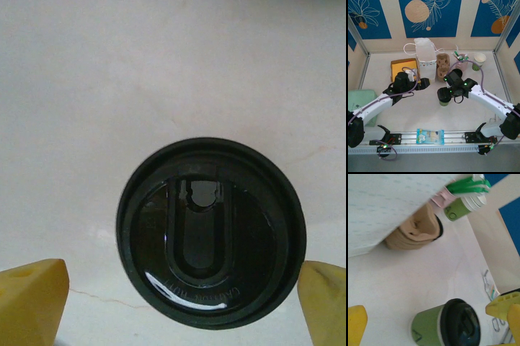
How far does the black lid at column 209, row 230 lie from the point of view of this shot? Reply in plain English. 11.6 centimeters from the camera.
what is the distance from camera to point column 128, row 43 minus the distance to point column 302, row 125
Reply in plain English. The gap is 3.7 centimeters.
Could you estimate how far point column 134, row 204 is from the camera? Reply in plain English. The camera is 12.5 centimeters from point column 134, row 204.
